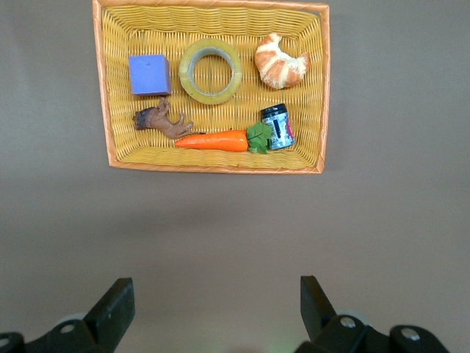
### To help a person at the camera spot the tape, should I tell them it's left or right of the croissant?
left

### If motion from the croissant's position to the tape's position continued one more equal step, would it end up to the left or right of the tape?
left

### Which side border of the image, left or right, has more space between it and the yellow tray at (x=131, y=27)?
right

